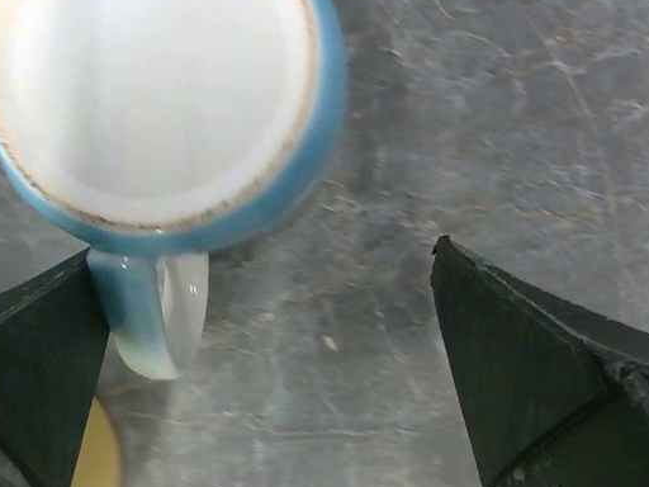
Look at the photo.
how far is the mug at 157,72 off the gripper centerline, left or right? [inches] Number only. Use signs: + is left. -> 0.9
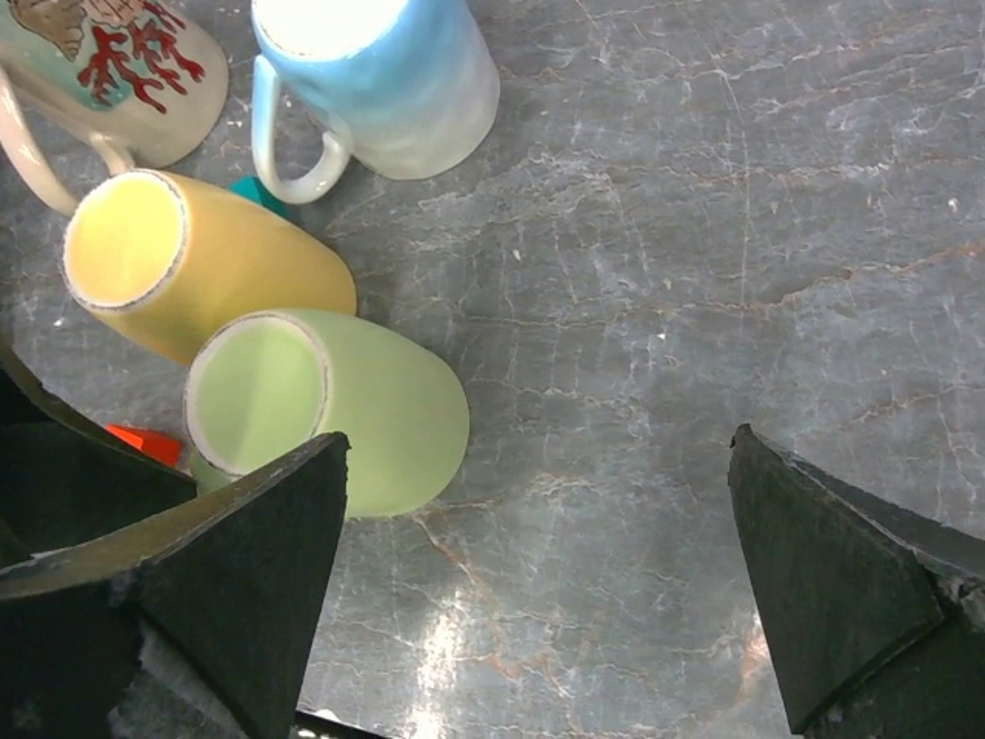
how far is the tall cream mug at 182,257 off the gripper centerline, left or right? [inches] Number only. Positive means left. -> 5.0
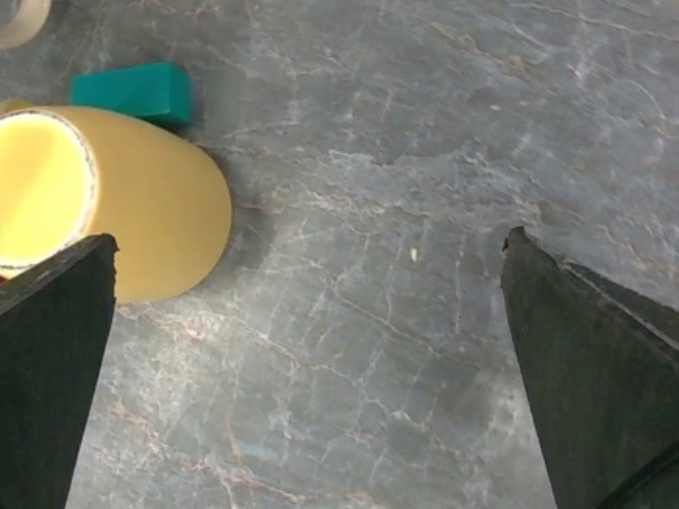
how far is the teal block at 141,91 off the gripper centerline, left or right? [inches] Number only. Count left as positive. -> 3.1
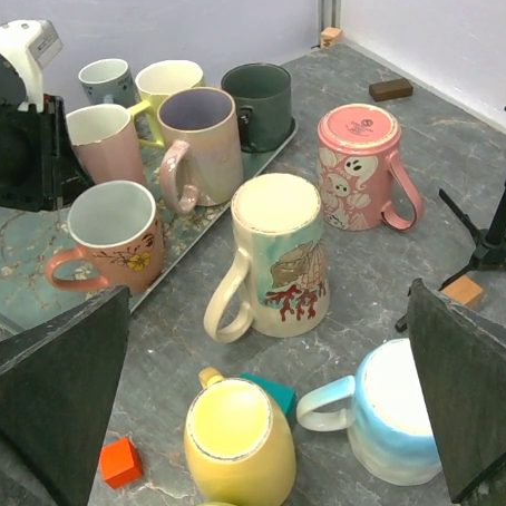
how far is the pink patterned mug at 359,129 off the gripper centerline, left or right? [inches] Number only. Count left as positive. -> -3.6
